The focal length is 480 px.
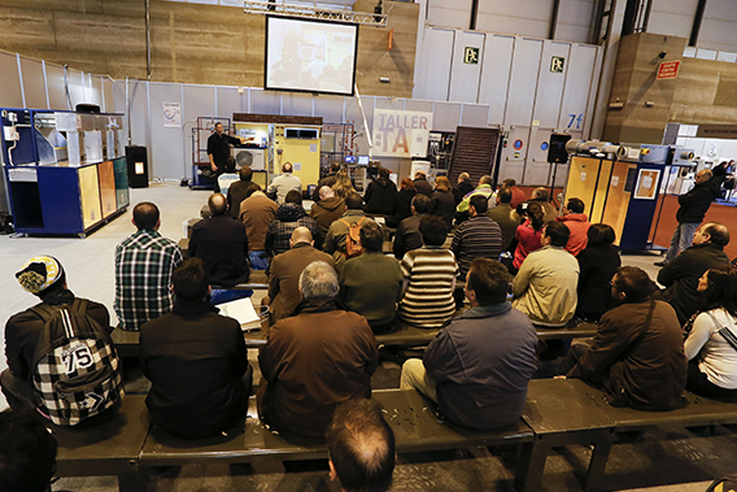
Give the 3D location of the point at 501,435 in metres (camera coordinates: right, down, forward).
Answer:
(0.72, 1.03, 2.60)

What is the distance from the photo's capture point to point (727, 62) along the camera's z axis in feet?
56.1

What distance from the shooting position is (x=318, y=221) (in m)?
6.04

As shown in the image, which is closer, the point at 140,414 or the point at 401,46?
the point at 140,414

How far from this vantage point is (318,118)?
1263 centimetres

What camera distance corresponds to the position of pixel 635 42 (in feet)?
51.6

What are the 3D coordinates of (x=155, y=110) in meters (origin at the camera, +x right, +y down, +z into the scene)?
(-6.04, -3.81, 13.47)

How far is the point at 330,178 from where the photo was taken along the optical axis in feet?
23.6

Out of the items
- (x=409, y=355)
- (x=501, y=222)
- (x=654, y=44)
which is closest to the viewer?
(x=409, y=355)

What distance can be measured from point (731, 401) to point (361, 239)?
2.64 m

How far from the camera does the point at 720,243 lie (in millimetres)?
4383

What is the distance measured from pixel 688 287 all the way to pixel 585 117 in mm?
14660

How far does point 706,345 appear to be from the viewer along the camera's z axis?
3.11 metres

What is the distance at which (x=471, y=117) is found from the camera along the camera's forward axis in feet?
52.3

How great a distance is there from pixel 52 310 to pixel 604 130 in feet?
60.3

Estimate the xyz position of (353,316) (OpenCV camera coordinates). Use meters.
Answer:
(-0.08, 0.36, 2.46)

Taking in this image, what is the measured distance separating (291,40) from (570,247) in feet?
31.8

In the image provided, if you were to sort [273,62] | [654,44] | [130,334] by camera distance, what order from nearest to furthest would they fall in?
[130,334], [273,62], [654,44]

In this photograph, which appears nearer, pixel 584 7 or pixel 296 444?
pixel 296 444

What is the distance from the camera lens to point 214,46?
44.3ft

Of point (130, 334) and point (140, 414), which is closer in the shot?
point (140, 414)

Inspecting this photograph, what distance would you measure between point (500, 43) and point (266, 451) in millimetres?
16353

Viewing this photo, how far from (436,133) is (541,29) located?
6.06 metres
